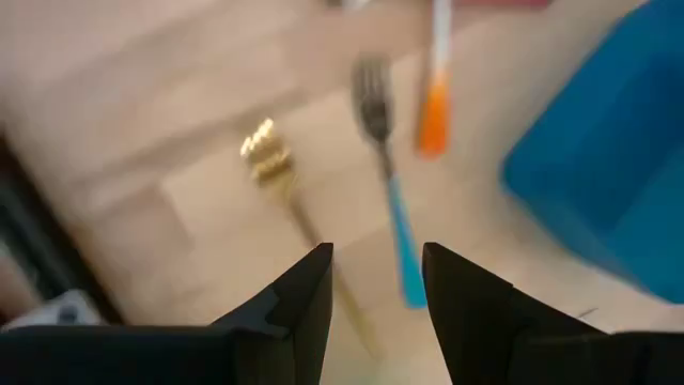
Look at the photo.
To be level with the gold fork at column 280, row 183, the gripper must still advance 0.116 m.
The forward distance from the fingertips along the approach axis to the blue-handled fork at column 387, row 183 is 0.127 m.
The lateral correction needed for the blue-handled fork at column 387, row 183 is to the right.
